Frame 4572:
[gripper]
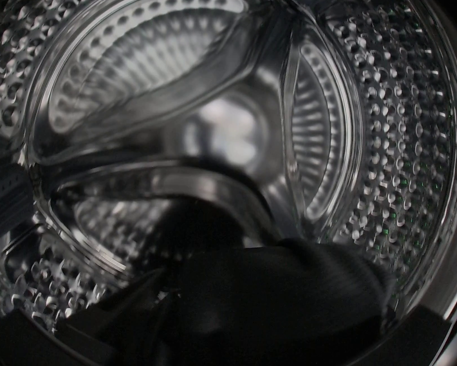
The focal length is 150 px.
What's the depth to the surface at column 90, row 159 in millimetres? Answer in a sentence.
In camera coordinates, the surface at column 90, row 159 has a depth of 106 mm.
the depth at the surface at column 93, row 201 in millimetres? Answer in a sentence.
The z-distance from the camera to the surface at column 93, row 201 is 119 mm.
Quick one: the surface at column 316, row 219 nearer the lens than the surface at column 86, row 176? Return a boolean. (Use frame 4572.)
False
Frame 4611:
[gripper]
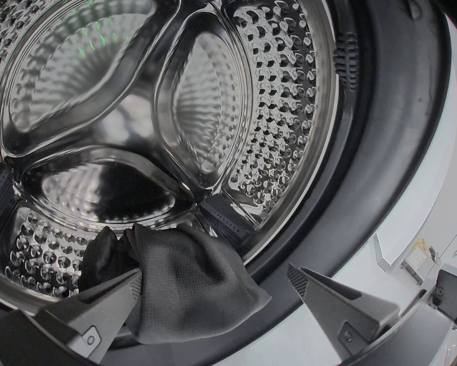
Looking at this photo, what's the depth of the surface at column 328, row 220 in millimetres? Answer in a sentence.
The camera is separated from the surface at column 328, row 220 by 119 mm.
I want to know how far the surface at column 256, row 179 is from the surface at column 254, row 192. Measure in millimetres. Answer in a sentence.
Going straight from the surface at column 256, row 179 to the surface at column 254, row 192 covers 29 mm.
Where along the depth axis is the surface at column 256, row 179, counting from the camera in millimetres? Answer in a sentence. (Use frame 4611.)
In camera coordinates, the surface at column 256, row 179 has a depth of 330 mm.
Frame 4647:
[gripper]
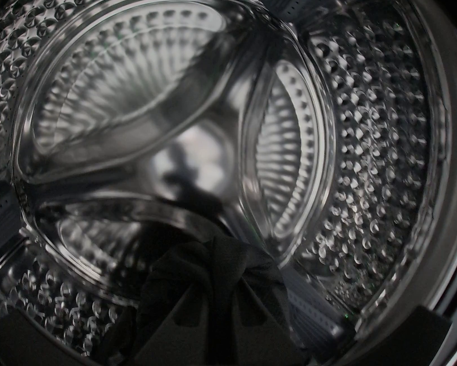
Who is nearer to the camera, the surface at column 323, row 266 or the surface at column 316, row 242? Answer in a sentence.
In the comparison between the surface at column 323, row 266 and the surface at column 316, row 242, the closer to the camera is the surface at column 323, row 266.
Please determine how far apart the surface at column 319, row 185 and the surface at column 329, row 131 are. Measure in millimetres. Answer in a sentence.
The straight-line distance between the surface at column 319, row 185 and the surface at column 329, row 131 is 107 mm.
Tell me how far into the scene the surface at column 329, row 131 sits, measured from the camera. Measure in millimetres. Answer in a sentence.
Seen from the camera, the surface at column 329, row 131 lies at a depth of 239 mm.
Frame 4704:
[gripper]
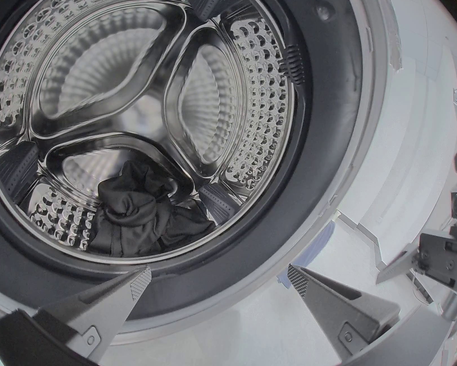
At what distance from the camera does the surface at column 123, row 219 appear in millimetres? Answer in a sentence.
The camera is separated from the surface at column 123, row 219 by 194 mm.
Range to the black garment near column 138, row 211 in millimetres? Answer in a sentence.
The camera is separated from the black garment near column 138, row 211 by 207 mm.
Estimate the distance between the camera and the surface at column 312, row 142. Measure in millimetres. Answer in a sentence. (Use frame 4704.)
The z-distance from the camera to the surface at column 312, row 142 is 140 mm.
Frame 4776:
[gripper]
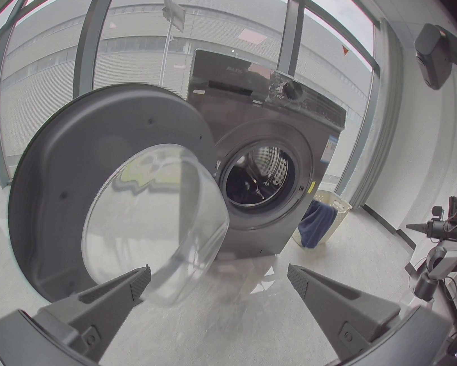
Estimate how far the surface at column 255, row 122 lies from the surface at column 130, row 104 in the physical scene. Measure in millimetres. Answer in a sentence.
A straight line from the surface at column 130, row 104 to the surface at column 255, row 122 would be 356 mm long.
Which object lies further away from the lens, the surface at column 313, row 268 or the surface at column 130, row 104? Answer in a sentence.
Depth comparison of the surface at column 313, row 268 and the surface at column 130, row 104: the farther is the surface at column 313, row 268.
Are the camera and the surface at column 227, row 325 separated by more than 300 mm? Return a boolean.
True
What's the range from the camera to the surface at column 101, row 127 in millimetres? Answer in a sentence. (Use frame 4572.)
In camera coordinates, the surface at column 101, row 127 has a depth of 100 mm.
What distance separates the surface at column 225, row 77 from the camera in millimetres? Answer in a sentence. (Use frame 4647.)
Seen from the camera, the surface at column 225, row 77 lies at a depth of 129 mm.
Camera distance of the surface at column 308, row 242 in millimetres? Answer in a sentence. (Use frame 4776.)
In camera coordinates, the surface at column 308, row 242 has a depth of 783 mm.
